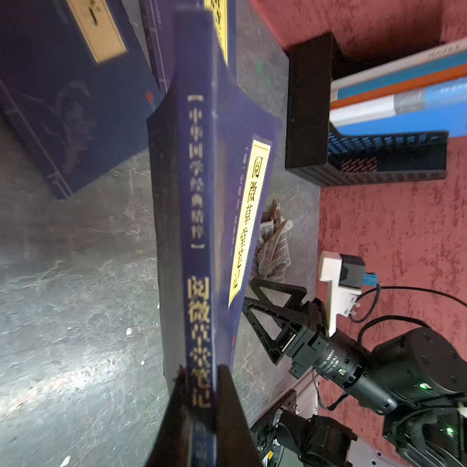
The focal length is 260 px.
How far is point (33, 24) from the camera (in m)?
0.201
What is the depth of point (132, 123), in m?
0.257
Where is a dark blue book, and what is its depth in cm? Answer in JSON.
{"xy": [206, 234], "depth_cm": 6.5}
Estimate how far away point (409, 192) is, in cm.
69.5
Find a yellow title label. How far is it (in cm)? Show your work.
Position in the image: (94, 34)
Opposite edges: (81, 33), (113, 18)
Size in pixels = sqrt((113 - 81)**2 + (33 - 18)**2) = 35 px
Real size ~ 3.1 cm
Distance = focal length * real size / size in pixels = 260 * 3.1 / 35 = 23.0 cm
